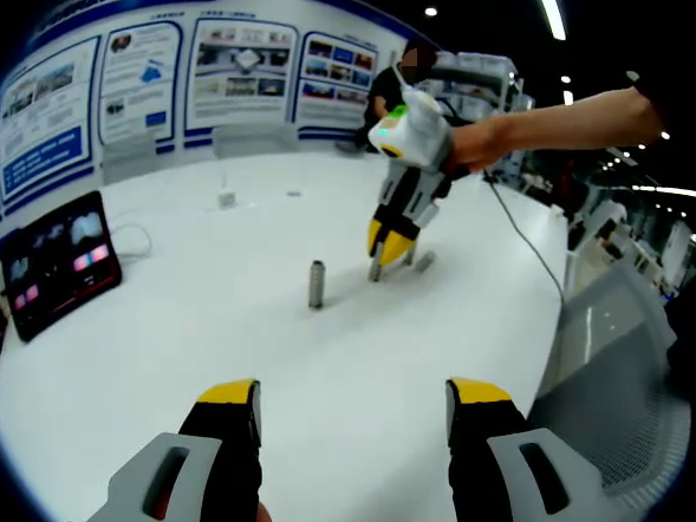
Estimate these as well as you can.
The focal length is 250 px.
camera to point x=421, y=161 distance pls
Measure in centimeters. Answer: approx. 23.7 cm
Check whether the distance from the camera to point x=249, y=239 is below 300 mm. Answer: nope
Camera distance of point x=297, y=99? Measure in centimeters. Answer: approx. 197.7 cm
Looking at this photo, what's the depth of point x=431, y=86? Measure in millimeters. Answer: approx. 2309 mm
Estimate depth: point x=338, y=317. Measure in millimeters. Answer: approx. 267 mm
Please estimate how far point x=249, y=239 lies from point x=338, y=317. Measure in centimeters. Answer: approx. 20.9 cm
